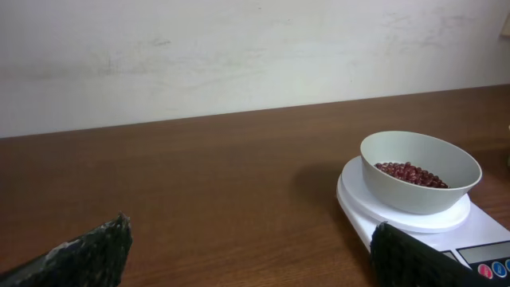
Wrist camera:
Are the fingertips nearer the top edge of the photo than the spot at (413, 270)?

yes

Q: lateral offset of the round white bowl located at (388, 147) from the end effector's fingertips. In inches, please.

right 7 inches

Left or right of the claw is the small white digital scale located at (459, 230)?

right

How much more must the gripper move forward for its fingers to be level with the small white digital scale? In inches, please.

5 inches

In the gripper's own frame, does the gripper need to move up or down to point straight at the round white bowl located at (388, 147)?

down

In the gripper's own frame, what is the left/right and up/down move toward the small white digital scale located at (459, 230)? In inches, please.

right 9 inches, down 5 inches

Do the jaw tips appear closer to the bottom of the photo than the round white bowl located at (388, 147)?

yes

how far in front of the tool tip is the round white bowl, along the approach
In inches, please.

9 inches

